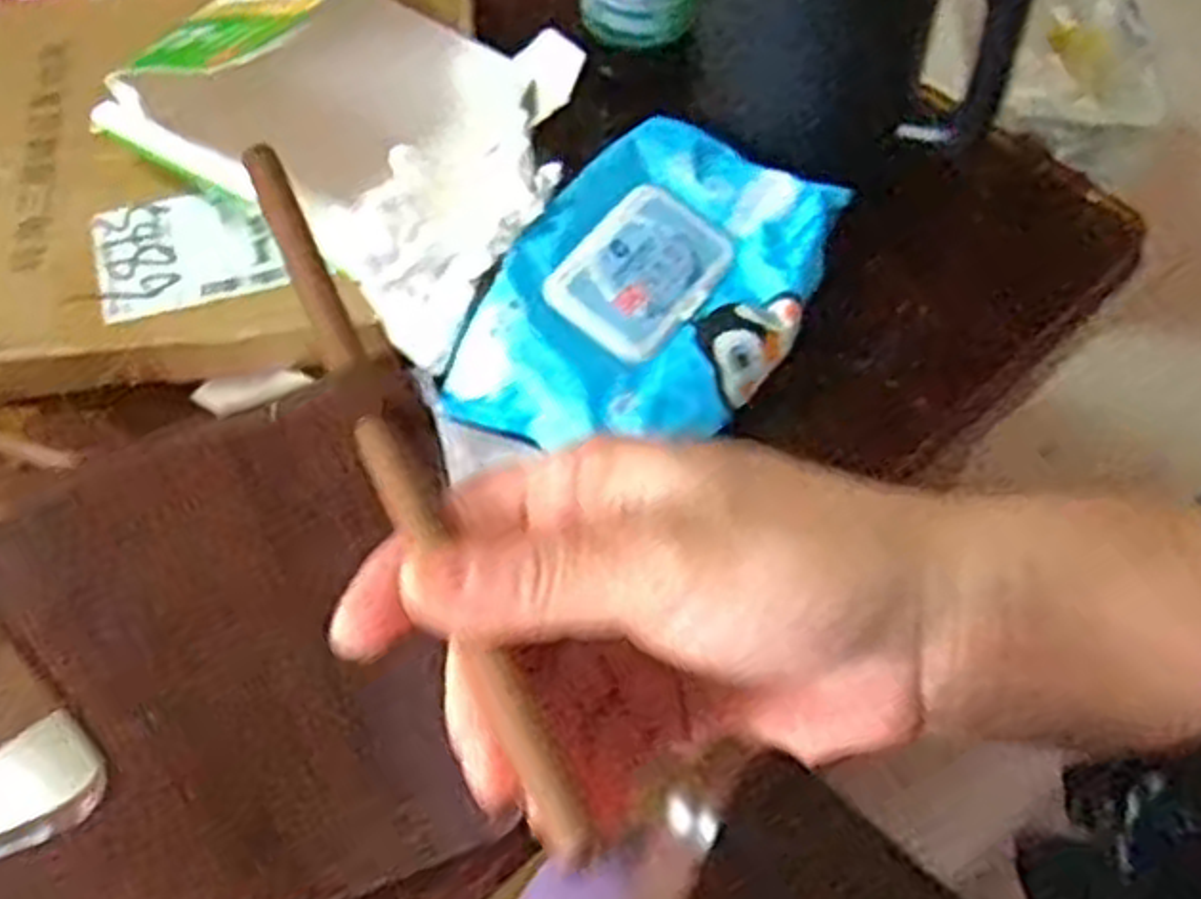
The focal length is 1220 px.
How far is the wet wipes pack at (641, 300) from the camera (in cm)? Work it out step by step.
Edges: (655, 118), (473, 476)
True size ≈ 19.2 cm
Size in the image = √((655 − 473)² + (476 − 118)²) = 402 px
Depth = focal length × true size ÷ size in the image = 1220 × 19.2 ÷ 402 = 58.3 cm
